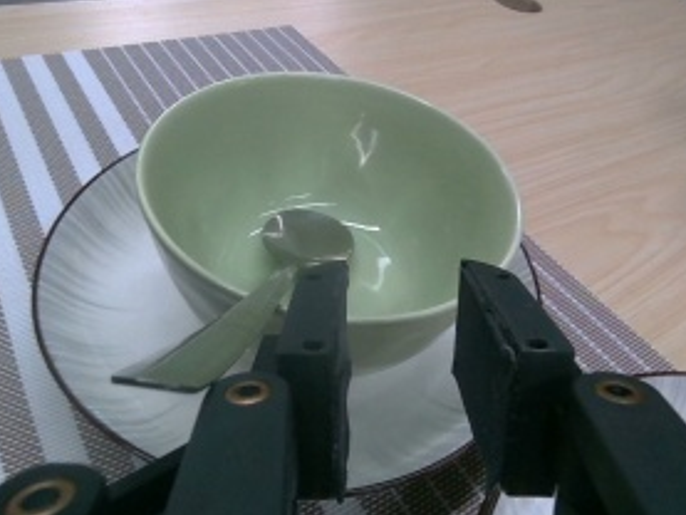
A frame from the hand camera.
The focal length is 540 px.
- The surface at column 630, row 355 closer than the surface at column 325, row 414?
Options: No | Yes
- No
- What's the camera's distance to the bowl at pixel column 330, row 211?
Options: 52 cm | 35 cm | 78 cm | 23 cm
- 23 cm
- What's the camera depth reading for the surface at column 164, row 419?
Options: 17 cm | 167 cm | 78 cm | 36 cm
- 17 cm
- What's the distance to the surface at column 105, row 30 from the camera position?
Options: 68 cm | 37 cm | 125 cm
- 37 cm
